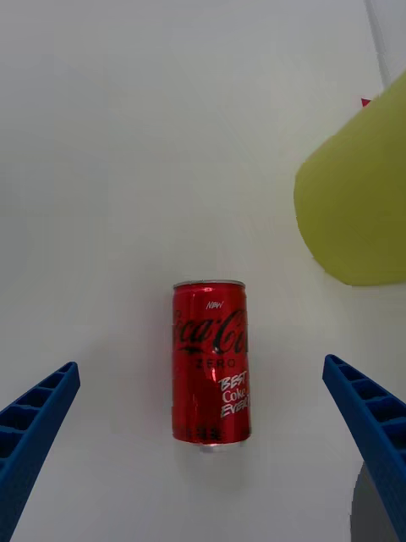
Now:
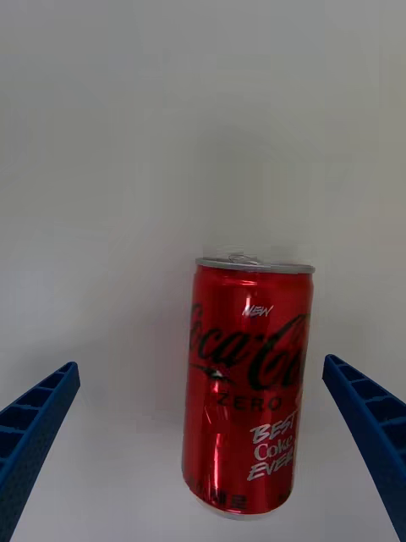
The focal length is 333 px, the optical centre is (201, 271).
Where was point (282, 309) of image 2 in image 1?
[228, 304]
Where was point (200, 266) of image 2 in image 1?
[176, 287]
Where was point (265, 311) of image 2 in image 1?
[219, 304]
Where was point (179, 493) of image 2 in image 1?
[170, 472]
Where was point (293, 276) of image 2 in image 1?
[233, 285]
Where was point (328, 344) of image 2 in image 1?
[265, 350]
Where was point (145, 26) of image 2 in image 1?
[136, 160]
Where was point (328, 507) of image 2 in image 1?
[284, 484]
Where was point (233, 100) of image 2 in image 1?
[188, 198]
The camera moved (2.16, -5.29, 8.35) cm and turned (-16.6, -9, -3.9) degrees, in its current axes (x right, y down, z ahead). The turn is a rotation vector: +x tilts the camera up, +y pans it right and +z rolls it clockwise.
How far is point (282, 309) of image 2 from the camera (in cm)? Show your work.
Match in image 1: (228, 304)
Lens distortion: small
Without the rotation = (228, 304) rotated by (16.6, 9, 3.9) degrees = (284, 210)
Disparity in y = 210 − 309 = -99 px
Pixels from centre = 210 − 271 = -61 px
Depth = (focal length × move down − pixels from centre × move ahead) ÷ disparity = (333 × (-5.29) − (-61) × 8.35) ÷ (-99) = (-1761.57 − (-509.35)) ÷ (-99) = -1252.22 ÷ (-99) = 12.6 cm
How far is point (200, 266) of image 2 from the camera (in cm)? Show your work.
Match in image 1: (176, 287)
Lens distortion: small
Without the rotation = (176, 287) rotated by (16.6, 9, 3.9) degrees = (231, 189)
Disparity in y = 189 − 266 = -77 px
Pixels from centre = 189 − 271 = -82 px
Depth = (focal length × move down − pixels from centre × move ahead) ÷ disparity = (333 × (-5.29) − (-82) × 8.35) ÷ (-77) = (-1761.57 − (-684.7)) ÷ (-77) = -1076.87 ÷ (-77) = 14.0 cm
